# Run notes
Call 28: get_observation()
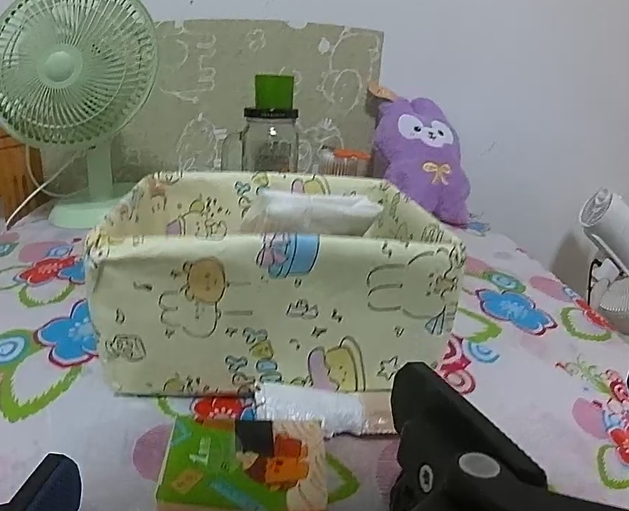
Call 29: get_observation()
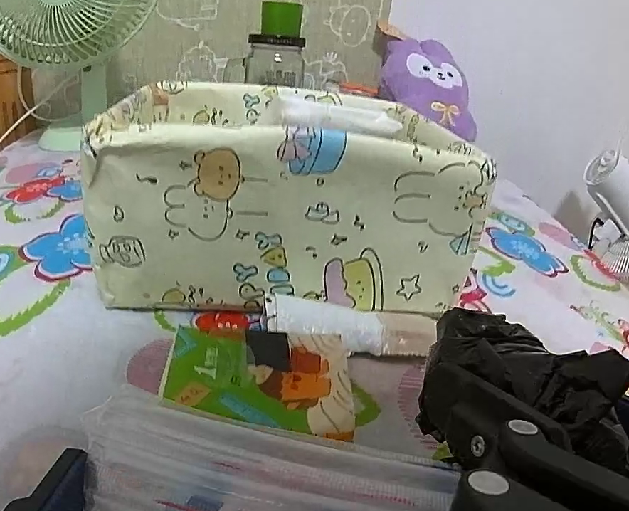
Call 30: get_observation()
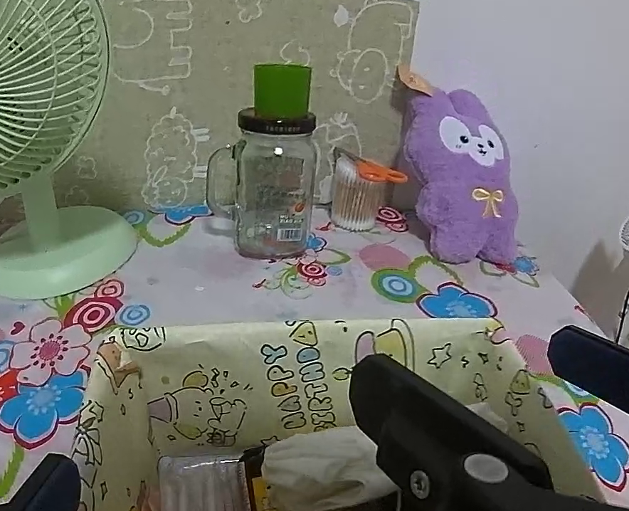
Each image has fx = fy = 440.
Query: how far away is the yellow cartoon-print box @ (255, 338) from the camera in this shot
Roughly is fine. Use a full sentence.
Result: The z-distance from the camera to the yellow cartoon-print box @ (255, 338) is 19 centimeters.
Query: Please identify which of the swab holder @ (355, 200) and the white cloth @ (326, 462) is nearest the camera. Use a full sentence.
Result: Looking at the swab holder @ (355, 200) and the white cloth @ (326, 462), the camera sits closer to the white cloth.
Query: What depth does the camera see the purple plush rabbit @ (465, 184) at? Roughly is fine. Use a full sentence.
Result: The depth of the purple plush rabbit @ (465, 184) is 46 centimeters.
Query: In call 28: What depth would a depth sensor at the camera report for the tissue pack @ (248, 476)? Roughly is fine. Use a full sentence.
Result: The tissue pack @ (248, 476) has a depth from the camera of 16 centimeters.
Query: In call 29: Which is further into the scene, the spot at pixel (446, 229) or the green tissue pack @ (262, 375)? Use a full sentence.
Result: In terms of distance to the camera, between the spot at pixel (446, 229) and the green tissue pack @ (262, 375) the larger belongs to the spot at pixel (446, 229).
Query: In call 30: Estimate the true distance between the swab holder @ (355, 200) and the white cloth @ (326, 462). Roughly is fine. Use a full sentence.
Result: Taking depth into account, the swab holder @ (355, 200) and the white cloth @ (326, 462) are 38 centimeters apart.
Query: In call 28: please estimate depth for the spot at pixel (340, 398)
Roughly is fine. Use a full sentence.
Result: In camera coordinates, the spot at pixel (340, 398) has a depth of 22 centimeters.
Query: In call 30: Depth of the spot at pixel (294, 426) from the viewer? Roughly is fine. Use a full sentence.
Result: The spot at pixel (294, 426) appears at a camera distance of 21 centimeters.
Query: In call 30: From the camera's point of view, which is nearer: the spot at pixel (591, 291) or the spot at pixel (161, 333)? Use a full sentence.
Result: For the spot at pixel (591, 291) versus the spot at pixel (161, 333), closer to the camera is the spot at pixel (161, 333).
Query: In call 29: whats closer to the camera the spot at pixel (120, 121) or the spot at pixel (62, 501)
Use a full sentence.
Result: The nearer to the camera, of the spot at pixel (120, 121) and the spot at pixel (62, 501), is the spot at pixel (62, 501).
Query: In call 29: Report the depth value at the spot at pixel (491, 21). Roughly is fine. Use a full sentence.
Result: The spot at pixel (491, 21) appears at a camera distance of 64 centimeters.
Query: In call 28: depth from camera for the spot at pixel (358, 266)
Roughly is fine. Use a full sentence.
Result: The depth of the spot at pixel (358, 266) is 21 centimeters.
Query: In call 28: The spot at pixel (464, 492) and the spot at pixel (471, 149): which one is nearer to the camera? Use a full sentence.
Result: Between the spot at pixel (464, 492) and the spot at pixel (471, 149), the lens is nearest to the spot at pixel (464, 492).
